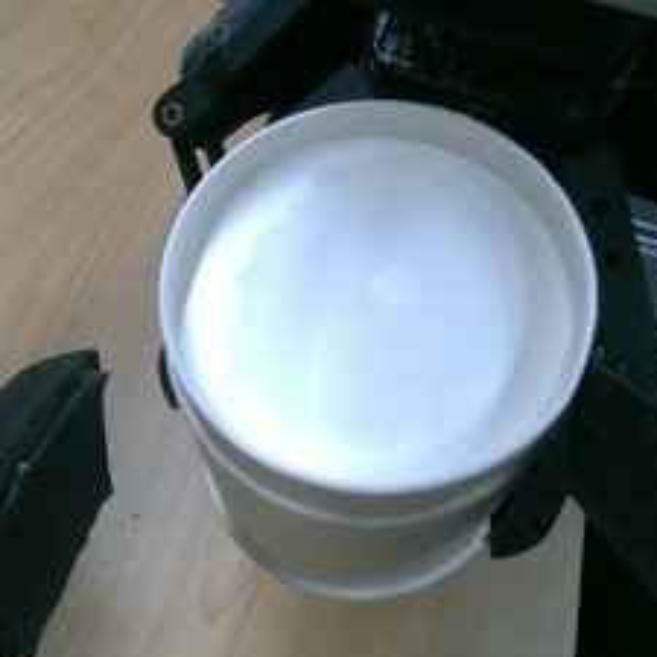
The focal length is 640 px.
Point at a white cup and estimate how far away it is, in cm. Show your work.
Location: (378, 270)
Edges: (176, 225), (538, 445)
Size in the image = √((538 - 176)² + (445 - 225)²) = 424 px
Real size ≈ 5.4 cm
Depth = focal length × real size / size in the image = 640 × 5.4 / 424 = 8.2 cm
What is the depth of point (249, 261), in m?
0.087
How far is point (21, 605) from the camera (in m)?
0.071
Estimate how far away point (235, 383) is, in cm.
9.7
